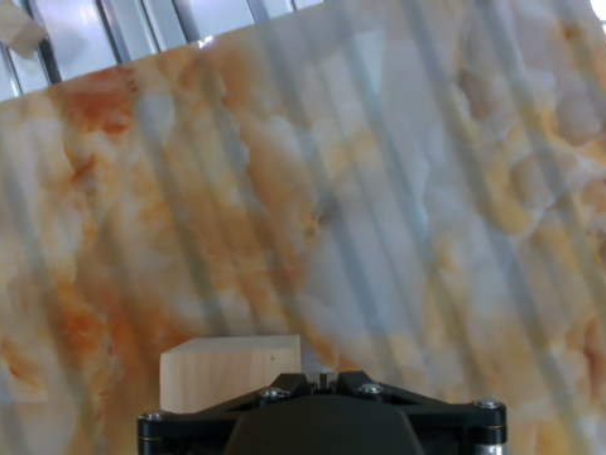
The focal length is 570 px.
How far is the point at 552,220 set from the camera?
12.19 inches

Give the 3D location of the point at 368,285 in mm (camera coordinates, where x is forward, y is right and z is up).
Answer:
(311, 36, -32)

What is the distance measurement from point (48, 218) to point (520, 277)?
260 millimetres

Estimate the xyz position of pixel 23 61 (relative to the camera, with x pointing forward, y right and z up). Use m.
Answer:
(0.328, -0.156, 0.093)

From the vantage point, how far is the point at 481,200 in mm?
312

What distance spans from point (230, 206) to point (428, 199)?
0.11 m

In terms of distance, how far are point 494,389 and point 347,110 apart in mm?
172

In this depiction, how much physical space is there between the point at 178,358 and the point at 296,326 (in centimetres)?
8.5

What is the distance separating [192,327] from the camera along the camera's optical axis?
0.31m

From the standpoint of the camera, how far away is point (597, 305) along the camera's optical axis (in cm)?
30.5

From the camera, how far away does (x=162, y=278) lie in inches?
12.38

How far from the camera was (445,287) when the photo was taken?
309 mm

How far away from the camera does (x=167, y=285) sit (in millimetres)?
314

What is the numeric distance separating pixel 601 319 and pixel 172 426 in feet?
0.86

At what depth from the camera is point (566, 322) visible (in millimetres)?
305

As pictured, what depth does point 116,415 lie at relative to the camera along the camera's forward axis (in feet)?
1.02

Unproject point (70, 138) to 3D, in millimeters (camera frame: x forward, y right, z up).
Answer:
(322, -128, 49)

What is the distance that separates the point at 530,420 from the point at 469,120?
0.545 ft
